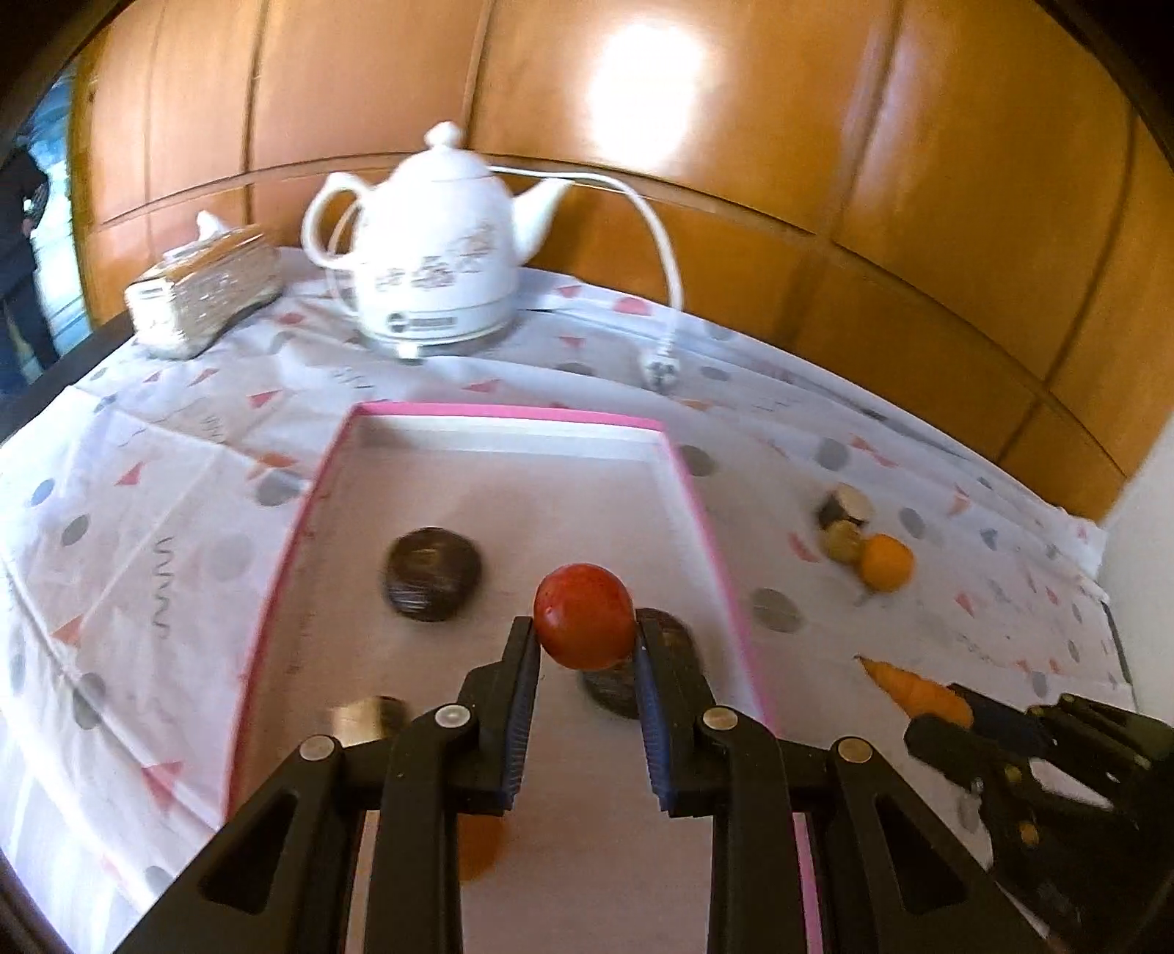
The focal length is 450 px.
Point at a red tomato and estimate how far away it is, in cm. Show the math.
Location: (585, 617)
Endpoints: (579, 563), (589, 670)
Apparent size = sqrt((589 - 579)^2 + (670 - 563)^2) = 107 px
True size ≈ 2.9 cm
Depth = focal length * true size / apparent size = 450 * 2.9 / 107 = 12.2 cm
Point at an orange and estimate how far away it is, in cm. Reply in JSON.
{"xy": [886, 561], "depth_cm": 23.5}
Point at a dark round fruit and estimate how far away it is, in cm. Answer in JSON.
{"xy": [434, 568], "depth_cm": 17.2}
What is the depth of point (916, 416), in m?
0.440
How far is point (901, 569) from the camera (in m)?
0.233
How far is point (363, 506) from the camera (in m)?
0.216
